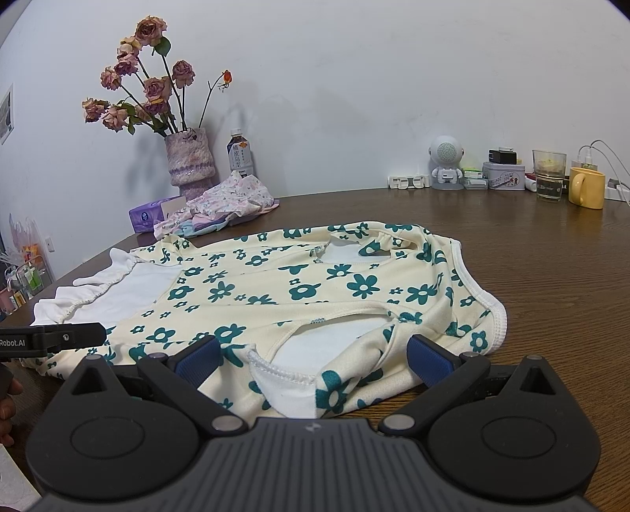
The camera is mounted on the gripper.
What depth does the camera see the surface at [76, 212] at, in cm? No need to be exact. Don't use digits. one hundred four centimetres
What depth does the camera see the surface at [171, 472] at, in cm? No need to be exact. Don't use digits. four centimetres
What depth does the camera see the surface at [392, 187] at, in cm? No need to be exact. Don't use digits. seventy-one centimetres
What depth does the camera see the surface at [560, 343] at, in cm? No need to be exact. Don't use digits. fifteen centimetres
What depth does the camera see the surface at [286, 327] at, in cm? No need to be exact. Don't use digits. twenty-two centimetres
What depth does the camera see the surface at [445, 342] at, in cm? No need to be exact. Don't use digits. seventeen centimetres
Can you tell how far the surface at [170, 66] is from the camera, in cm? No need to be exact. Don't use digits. seventy centimetres
